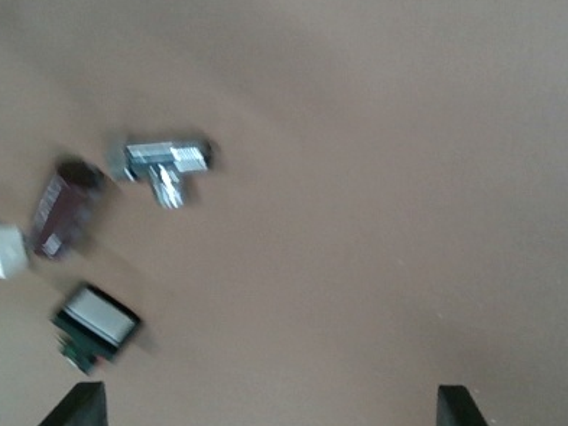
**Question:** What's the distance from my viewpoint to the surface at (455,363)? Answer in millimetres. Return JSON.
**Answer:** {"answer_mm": 344}

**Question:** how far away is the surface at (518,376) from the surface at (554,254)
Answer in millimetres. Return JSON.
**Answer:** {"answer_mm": 85}

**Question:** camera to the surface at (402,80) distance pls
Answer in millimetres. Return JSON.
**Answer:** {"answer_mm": 283}

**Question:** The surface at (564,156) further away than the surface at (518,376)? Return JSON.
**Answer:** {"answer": false}

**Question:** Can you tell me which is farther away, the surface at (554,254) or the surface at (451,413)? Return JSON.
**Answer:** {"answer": "surface at (554,254)"}

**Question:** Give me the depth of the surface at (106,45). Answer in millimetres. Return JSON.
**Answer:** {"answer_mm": 315}

